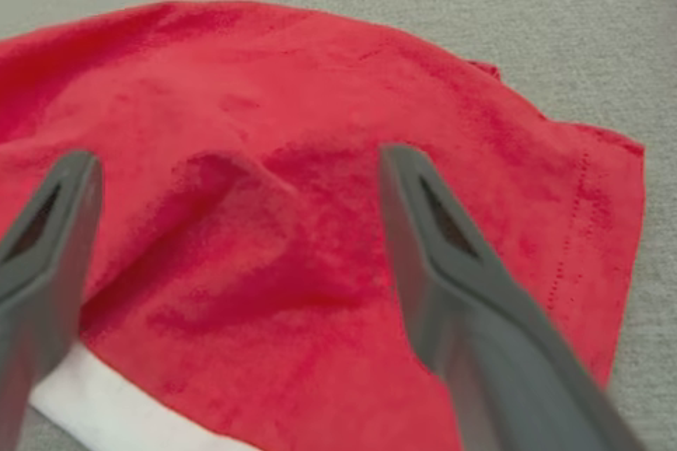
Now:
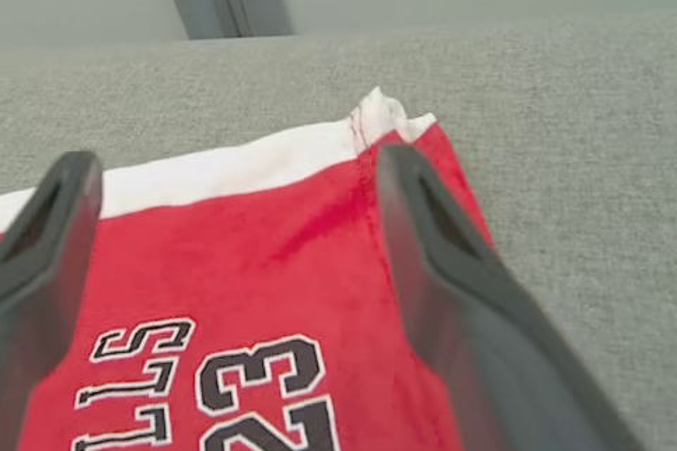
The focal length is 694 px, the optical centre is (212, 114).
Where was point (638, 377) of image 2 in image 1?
[484, 32]
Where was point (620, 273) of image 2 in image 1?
[470, 2]
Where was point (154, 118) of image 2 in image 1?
out of view
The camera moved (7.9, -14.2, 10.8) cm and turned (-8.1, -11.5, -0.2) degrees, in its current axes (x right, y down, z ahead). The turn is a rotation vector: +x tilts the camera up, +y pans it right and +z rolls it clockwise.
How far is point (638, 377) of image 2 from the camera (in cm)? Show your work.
In image 1: (484, 32)
Lens distortion: small
Without the rotation = (484, 32) rotated by (8.1, 11.5, 0.2) degrees = (673, -84)
Disparity in y = -84 - 377 = -461 px
Pixels from centre = -84 - 114 = -198 px
Depth = (focal length * move down - pixels from centre * move ahead) / disparity = (694 * (-14.2) - (-198) * 10.8) / (-461) = (-9854.8 - (-2138.4)) / (-461) = -7716.4 / (-461) = 16.7 cm
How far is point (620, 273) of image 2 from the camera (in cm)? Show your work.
In image 1: (470, 2)
Lens distortion: small
Without the rotation = (470, 2) rotated by (8.1, 11.5, 0.2) degrees = (658, -119)
Disparity in y = -119 - 273 = -392 px
Pixels from centre = -119 - 114 = -233 px
Depth = (focal length * move down - pixels from centre * move ahead) / disparity = (694 * (-14.2) - (-233) * 10.8) / (-392) = (-9854.8 - (-2516.4)) / (-392) = -7338.4 / (-392) = 18.7 cm
